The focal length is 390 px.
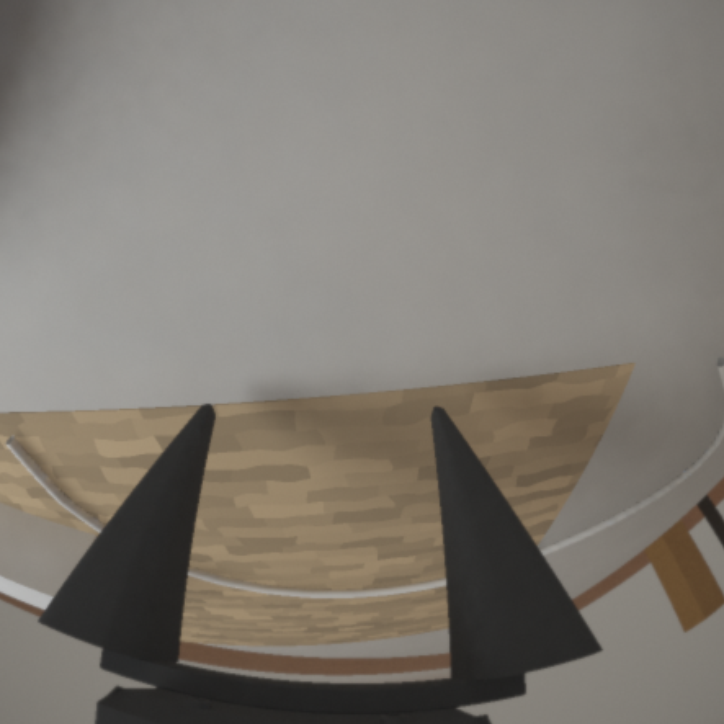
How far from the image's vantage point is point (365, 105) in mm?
80

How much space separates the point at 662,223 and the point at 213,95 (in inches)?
5.84

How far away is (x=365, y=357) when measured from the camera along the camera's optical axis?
0.12 m

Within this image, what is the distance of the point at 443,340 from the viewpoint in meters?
0.12

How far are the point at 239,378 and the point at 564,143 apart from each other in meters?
0.12

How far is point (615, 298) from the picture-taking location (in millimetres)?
121

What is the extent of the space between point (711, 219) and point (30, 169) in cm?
23.8

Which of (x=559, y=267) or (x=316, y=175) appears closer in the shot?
(x=316, y=175)

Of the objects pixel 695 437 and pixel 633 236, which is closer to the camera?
pixel 633 236

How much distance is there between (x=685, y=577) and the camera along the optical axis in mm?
970

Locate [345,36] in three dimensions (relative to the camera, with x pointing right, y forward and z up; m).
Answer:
(-0.003, 0.069, 0.076)

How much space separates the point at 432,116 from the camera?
0.08 m

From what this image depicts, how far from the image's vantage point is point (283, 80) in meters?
0.07

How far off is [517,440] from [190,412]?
0.431 feet

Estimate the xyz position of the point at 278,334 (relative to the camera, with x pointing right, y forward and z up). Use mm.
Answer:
(-25, 115, 8)

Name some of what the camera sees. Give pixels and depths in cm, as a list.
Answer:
- block (28, 554): 14.2 cm

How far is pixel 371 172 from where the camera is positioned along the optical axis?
0.09m
